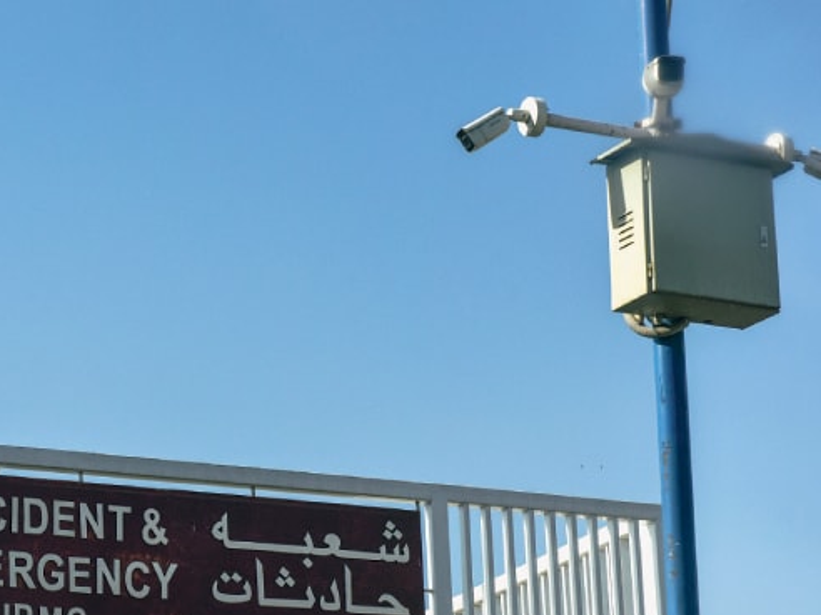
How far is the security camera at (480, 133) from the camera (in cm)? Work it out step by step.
Opposite edges: (459, 143), (511, 114)
Actual span ≈ 29.7 cm
Apparent span = √((511 - 459)² + (143 - 114)²) = 60 px
Focal length ≈ 2150 px
Distance from the camera = focal length · actual span / apparent span = 2150 · 29.7 / 60 = 1064.2 cm
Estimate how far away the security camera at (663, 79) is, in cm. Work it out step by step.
Opposite edges: (666, 55), (666, 99)
Actual span ≈ 22.1 cm
Apparent span = 99 - 55 = 44 px
Distance from the camera = focal length · actual span / apparent span = 2150 · 22.1 / 44 = 1079.9 cm
